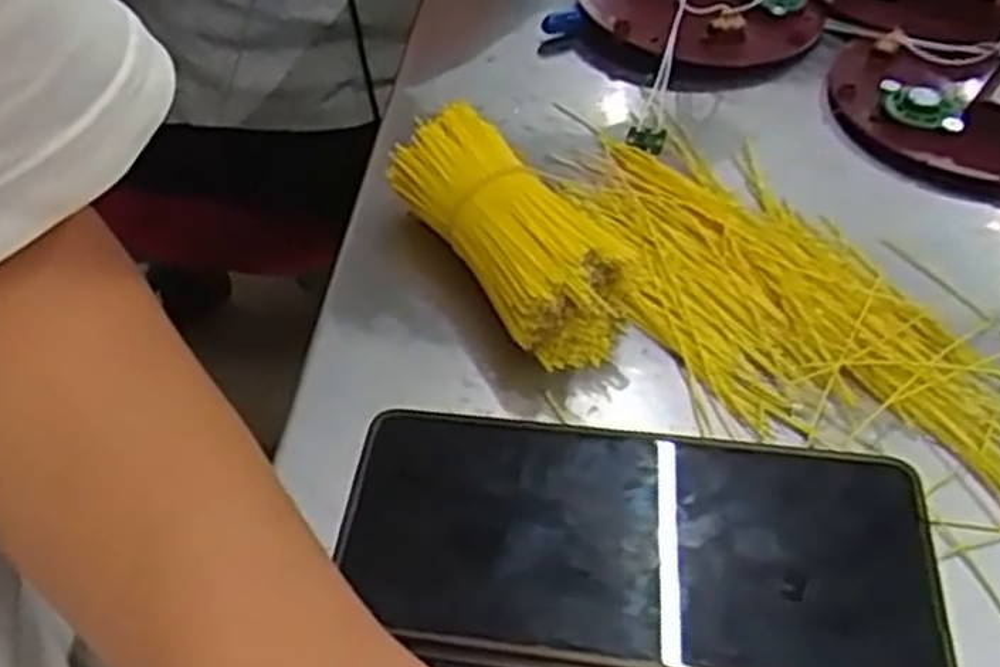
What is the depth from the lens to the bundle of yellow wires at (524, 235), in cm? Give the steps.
Edges: (397, 144), (609, 356)
Actual size parallel to the image plane ≈ 10.8 cm
Apparent size = √((609 − 397)² + (356 − 144)²) = 300 px
Focal length ≈ 1010 px
Distance from the camera = focal length × actual size / apparent size = 1010 × 10.8 / 300 = 36.4 cm
